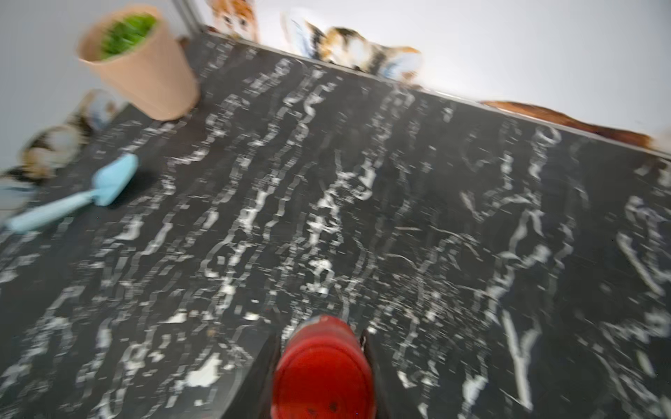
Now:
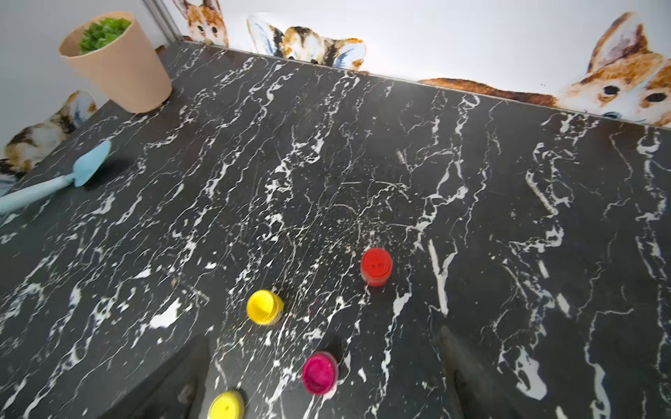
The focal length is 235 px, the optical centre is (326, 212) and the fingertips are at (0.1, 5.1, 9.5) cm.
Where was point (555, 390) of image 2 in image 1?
out of view
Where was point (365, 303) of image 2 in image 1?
[432, 384]
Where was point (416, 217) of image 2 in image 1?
[486, 280]
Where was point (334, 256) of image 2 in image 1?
[392, 320]
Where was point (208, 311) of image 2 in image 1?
[251, 373]
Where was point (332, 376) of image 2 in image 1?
out of view
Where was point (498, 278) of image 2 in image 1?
[589, 368]
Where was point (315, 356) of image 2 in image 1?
out of view
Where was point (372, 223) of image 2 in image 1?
[435, 282]
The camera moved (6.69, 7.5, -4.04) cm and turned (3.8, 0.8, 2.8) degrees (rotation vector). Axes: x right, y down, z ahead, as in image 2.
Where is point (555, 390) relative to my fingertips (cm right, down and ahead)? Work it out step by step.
In image 1: out of view, so can't triangulate
Estimated depth ≈ 21.4 cm
Right of the camera ≈ 21.0 cm
Down from the camera ≈ 15.1 cm
Offset = (right, down, depth) − fingertips = (21.0, 15.1, 21.4) − (0.1, 5.1, 9.5) = (20.9, 10.0, 11.9) cm
Between the fingers? no
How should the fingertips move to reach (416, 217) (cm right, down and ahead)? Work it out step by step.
In image 1: (486, 280)
Lens distortion: small
With the camera's turn undone = (486, 280) rotated by (-3.8, -0.8, -2.8) degrees = (488, 289)
Shift in x = 488 − 416 = 72 px
Pixels from centre = 488 − 326 = 162 px
Depth = (focal length × move right − pixels from centre × move ahead) / shift = (235 × 6.69 − 162 × (-4.04)) / 72 = (1572.15 − (-654.48)) / 72 = 2226.63 / 72 = 30.9 cm
Right of the camera = (x − centre x) × depth / focal length = (416 − 326) × 30.9 / 235 = 11.8 cm
Down from the camera = (y − centre y) × depth / focal length = (217 − 212) × 30.9 / 235 = 0.7 cm
Offset = (right, down, depth) − fingertips = (11.8, 0.7, 30.9) − (0.1, 5.1, 9.5) = (11.7, -4.4, 21.4) cm
Between the fingers? no
